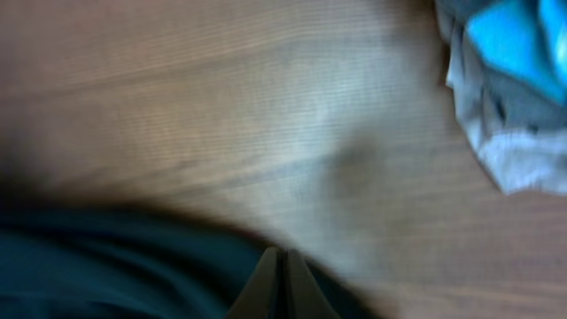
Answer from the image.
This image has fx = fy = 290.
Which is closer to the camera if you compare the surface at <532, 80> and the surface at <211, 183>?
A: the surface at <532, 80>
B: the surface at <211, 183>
A
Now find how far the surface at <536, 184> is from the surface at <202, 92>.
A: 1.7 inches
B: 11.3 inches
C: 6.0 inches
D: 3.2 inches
B
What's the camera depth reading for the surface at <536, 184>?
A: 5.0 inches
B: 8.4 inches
B
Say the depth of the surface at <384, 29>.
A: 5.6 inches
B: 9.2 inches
B
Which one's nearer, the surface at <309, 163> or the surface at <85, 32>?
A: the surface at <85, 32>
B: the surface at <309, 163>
B
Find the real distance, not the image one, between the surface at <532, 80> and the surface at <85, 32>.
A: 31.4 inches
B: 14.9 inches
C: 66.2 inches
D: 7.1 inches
B
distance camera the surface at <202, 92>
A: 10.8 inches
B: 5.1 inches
A
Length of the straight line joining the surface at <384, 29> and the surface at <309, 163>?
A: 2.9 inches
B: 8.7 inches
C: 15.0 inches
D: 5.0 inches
D
